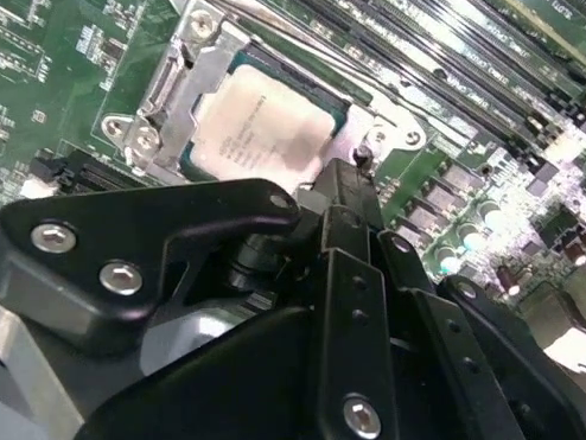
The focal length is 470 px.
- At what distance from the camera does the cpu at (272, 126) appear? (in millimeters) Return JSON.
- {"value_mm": 165}
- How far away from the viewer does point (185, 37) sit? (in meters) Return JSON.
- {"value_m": 0.154}
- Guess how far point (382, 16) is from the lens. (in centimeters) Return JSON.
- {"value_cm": 14.9}
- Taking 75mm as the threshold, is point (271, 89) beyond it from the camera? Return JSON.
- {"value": true}
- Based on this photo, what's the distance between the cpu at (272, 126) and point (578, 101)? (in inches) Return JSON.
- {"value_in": 4.0}
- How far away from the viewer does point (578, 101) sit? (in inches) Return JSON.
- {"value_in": 5.8}
